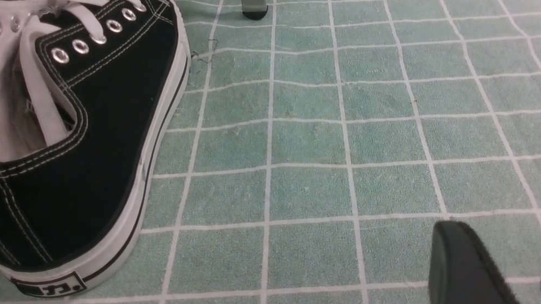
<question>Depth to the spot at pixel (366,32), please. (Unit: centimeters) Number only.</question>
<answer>40.6</answer>
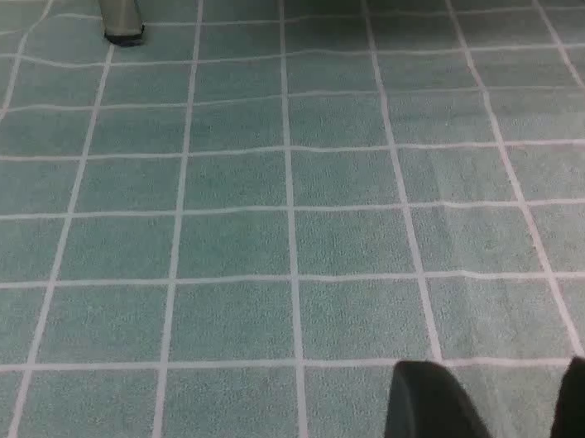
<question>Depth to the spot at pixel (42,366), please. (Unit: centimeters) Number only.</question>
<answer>26.2</answer>
